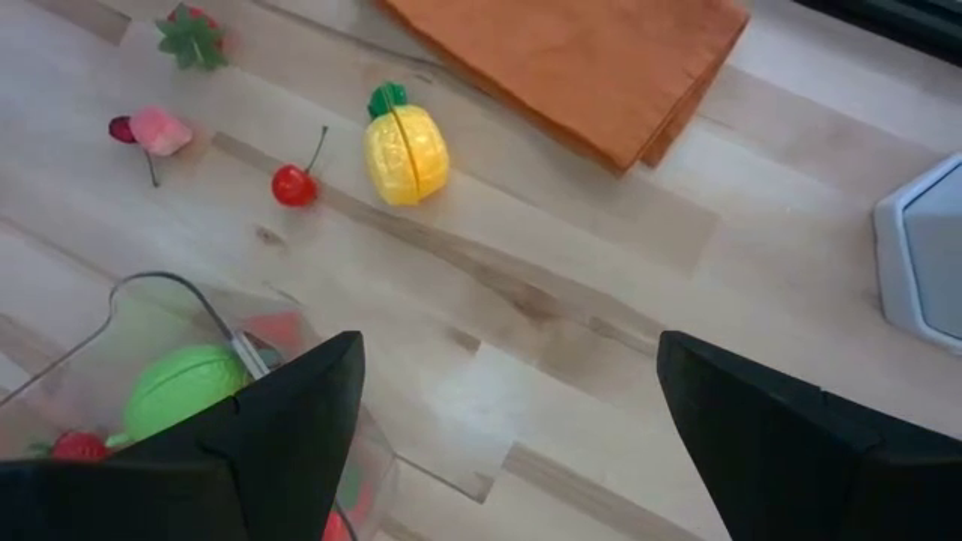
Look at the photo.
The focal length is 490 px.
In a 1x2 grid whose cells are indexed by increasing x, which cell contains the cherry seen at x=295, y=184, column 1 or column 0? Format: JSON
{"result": "column 0"}
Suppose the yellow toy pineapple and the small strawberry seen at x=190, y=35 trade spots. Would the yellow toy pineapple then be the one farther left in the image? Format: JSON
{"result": "yes"}
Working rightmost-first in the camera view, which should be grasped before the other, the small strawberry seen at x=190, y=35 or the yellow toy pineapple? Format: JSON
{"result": "the yellow toy pineapple"}
